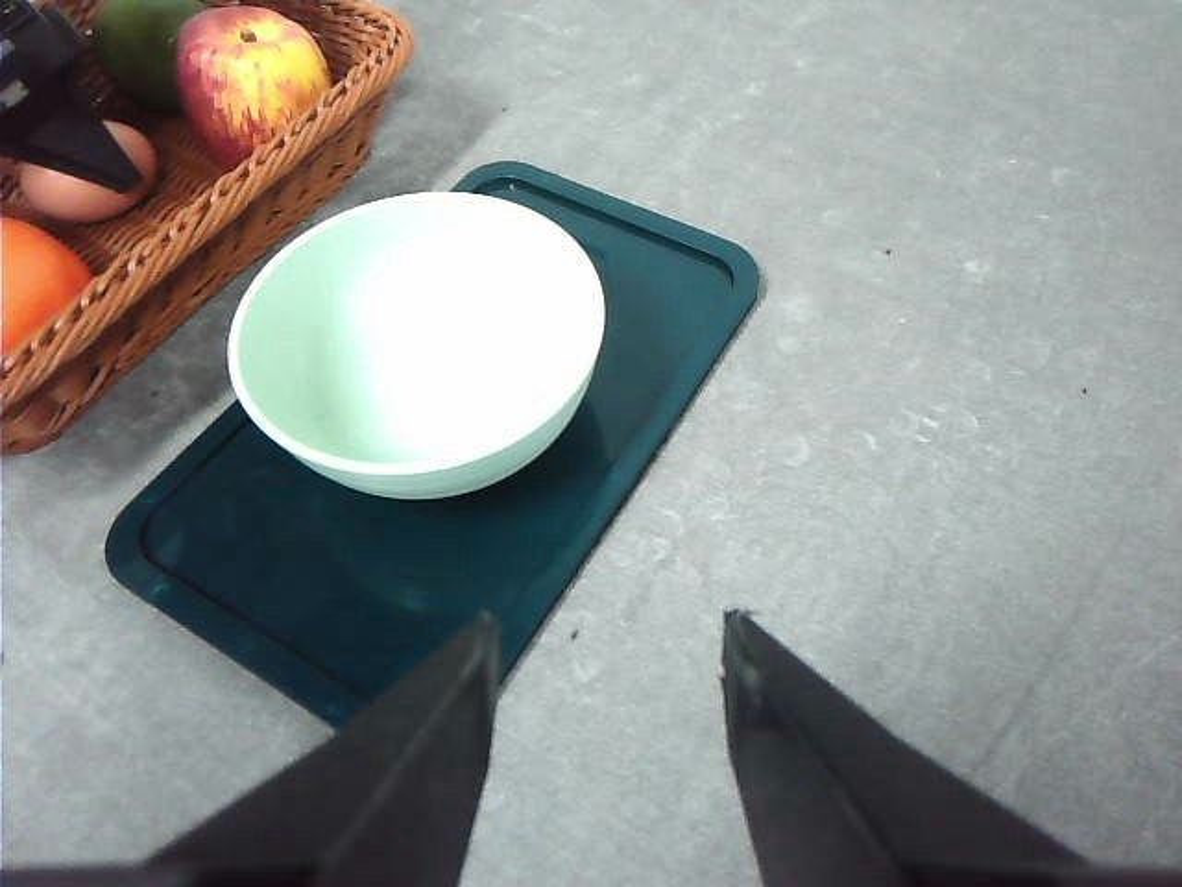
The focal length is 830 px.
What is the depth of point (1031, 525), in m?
0.321
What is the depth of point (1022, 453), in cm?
33.9
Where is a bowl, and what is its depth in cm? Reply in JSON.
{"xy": [412, 350], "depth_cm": 35.0}
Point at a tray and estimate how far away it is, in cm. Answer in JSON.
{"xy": [322, 583], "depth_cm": 30.9}
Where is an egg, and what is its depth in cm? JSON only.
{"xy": [67, 198], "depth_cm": 37.8}
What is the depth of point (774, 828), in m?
0.096
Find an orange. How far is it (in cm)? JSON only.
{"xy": [47, 276], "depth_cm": 32.7}
